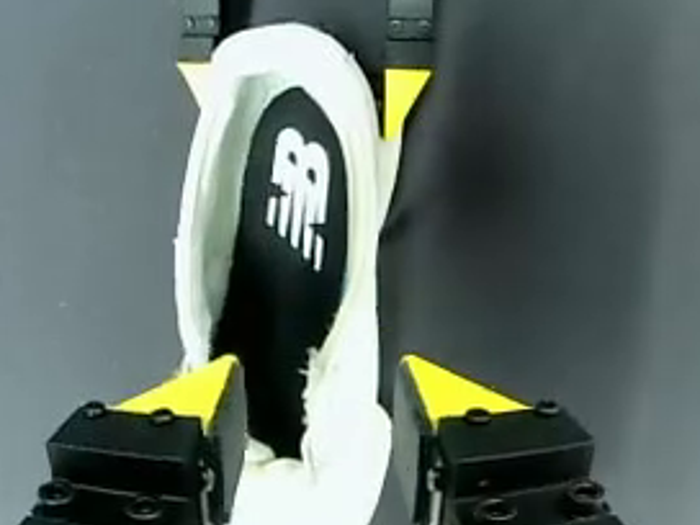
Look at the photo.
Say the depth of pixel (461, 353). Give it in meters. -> 0.289
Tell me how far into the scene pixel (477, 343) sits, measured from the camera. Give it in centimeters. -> 28.8
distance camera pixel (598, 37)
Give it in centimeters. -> 26.5
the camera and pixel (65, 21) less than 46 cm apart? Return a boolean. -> true
